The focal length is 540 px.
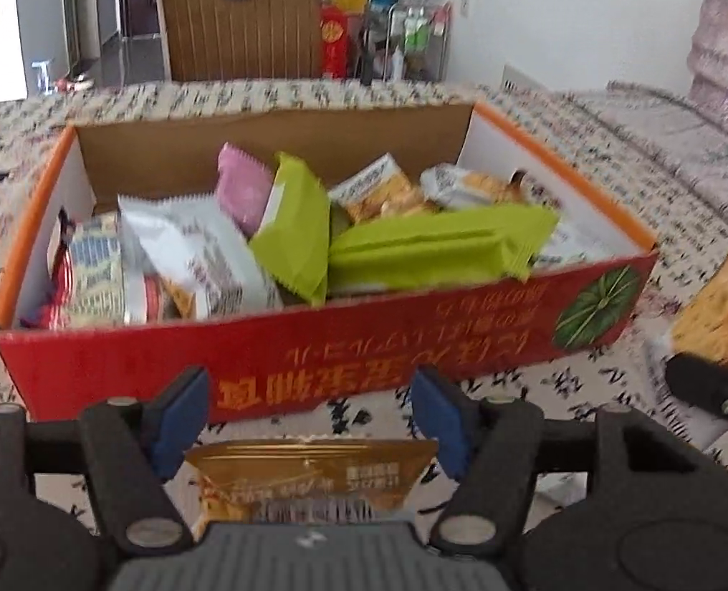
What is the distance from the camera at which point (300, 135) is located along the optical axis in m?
0.385

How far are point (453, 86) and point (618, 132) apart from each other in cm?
23.8

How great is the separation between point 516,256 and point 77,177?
0.285 metres

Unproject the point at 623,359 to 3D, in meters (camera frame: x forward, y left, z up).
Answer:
(0.291, -0.154, -0.040)

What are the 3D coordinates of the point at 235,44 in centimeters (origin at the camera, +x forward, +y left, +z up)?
(106.5, 27.8, 55.1)

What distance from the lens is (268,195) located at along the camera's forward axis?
328 mm

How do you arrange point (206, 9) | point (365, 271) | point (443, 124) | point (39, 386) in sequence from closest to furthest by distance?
point (39, 386), point (365, 271), point (443, 124), point (206, 9)

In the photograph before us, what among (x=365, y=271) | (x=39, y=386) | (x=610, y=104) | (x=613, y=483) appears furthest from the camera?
(x=610, y=104)

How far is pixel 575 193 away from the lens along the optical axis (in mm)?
321

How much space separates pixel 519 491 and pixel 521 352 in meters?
0.204

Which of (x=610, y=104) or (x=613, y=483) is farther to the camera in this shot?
(x=610, y=104)

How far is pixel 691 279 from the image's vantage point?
1.192ft

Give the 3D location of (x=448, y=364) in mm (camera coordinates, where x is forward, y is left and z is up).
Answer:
(252, -40, -33)

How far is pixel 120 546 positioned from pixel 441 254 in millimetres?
208

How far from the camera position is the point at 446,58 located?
1.974 metres

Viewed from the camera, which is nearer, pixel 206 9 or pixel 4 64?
pixel 206 9

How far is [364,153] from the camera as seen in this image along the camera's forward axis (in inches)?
16.19

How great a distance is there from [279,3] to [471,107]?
866 mm

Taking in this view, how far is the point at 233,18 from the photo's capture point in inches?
40.70

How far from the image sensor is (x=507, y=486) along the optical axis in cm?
7.4

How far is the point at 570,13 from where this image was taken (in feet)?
3.796

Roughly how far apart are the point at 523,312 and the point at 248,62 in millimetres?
1058

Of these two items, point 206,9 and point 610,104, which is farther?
point 206,9
